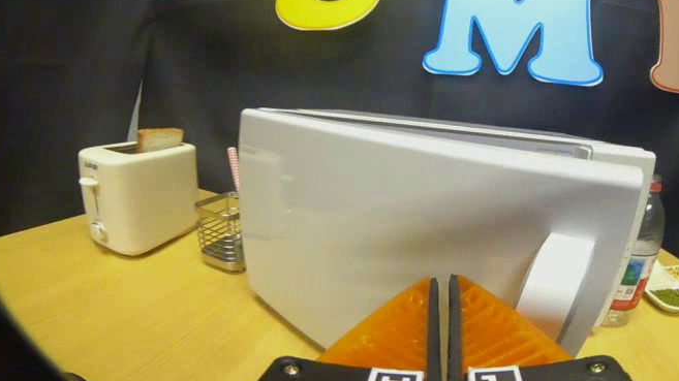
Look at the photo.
**Question:** What's the range from the camera to point 590,53?
**Answer:** Roughly 44.1 cm.

**Question:** How far back from the lens is the plastic bottle at pixel 642,257?
**Answer:** 24.4 cm.

**Question:** What depth does the camera see the microwave at pixel 437,216 at?
**Answer:** 15.9 cm, roughly.

**Question:** How far back from the lens is point 369,52?
**Answer:** Its depth is about 62.5 cm.

**Question:** How distant is point 590,53 from the microwave at pixel 437,216?
**Answer:** Roughly 57.2 cm in a straight line.

**Question:** Let me know the depth of point 454,169.
**Answer:** Close to 14.8 cm.

